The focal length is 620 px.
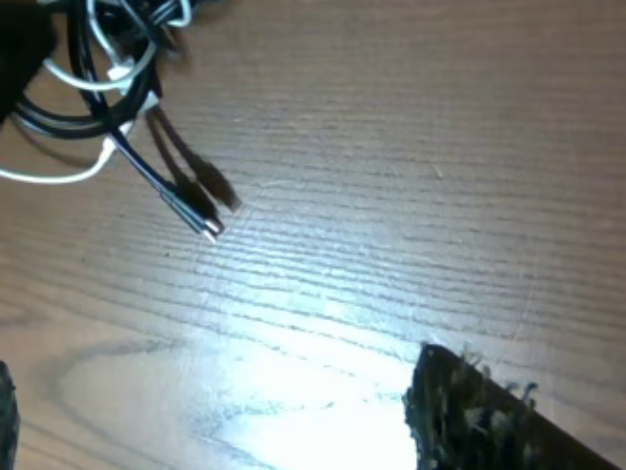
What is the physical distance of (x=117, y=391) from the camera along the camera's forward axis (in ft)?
1.076

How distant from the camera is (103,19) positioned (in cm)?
24.4

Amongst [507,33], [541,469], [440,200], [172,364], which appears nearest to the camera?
[541,469]

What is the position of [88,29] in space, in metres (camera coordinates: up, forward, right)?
(0.088, 0.248, -0.096)

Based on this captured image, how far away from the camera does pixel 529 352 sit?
0.896 ft

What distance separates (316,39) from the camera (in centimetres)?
25.6

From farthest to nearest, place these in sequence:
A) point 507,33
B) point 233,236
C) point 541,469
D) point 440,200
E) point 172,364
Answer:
point 172,364, point 233,236, point 440,200, point 507,33, point 541,469

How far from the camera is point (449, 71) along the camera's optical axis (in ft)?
0.817

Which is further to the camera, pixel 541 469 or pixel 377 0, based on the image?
pixel 377 0

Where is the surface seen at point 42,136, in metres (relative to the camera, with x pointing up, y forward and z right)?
(0.050, 0.295, -0.138)

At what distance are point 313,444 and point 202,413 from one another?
0.188 ft

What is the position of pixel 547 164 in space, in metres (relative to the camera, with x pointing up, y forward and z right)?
(0.027, 0.252, 0.087)

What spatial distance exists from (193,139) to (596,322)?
0.592 feet

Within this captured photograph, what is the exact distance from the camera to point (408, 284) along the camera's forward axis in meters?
0.276

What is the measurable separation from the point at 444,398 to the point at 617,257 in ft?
0.633

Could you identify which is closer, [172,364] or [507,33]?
[507,33]

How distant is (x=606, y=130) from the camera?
9.62 inches

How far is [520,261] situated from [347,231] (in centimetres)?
6.8

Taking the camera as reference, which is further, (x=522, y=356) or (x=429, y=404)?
(x=522, y=356)

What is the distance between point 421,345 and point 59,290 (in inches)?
7.31

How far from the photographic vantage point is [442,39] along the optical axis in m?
0.246

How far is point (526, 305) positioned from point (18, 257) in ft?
0.823

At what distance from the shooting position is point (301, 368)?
0.299 m
